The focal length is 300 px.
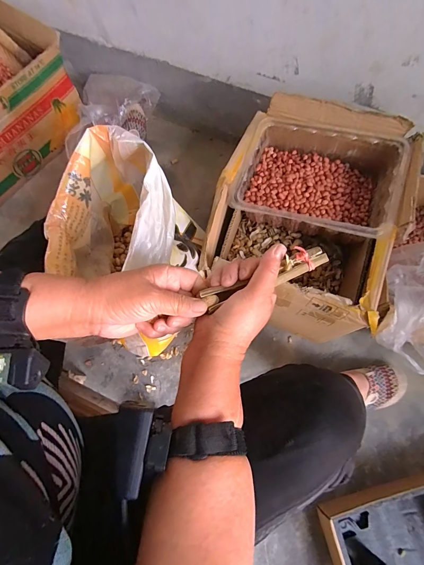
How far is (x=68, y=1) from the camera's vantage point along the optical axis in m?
0.81

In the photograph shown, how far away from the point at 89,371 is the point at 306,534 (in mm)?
616

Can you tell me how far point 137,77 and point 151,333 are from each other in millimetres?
927

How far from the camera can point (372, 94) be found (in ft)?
2.27

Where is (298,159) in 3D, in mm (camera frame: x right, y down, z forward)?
(202, -288, 709)

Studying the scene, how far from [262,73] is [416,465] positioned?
1004 millimetres

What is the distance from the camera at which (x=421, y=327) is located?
2.135ft

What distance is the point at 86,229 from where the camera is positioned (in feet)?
1.81

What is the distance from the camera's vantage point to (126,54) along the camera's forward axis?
0.87 meters

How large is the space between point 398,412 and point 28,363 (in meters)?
0.83

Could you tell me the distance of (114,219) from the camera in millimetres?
726

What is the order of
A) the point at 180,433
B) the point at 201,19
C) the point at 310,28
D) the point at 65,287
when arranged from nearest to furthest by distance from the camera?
the point at 180,433
the point at 65,287
the point at 310,28
the point at 201,19

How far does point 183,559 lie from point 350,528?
637 millimetres

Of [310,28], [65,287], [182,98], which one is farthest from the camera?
[182,98]

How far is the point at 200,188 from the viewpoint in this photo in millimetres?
936

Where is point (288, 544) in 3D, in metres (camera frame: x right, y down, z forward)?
(0.165, 0.565, 0.650)

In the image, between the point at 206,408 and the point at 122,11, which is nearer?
the point at 206,408

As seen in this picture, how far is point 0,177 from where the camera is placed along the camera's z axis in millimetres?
873

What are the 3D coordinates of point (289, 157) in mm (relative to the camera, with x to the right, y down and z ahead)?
(183, -297, 714)

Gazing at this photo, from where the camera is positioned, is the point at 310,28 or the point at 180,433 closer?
the point at 180,433

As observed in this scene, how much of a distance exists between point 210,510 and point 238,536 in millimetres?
28

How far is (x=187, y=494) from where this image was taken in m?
0.23
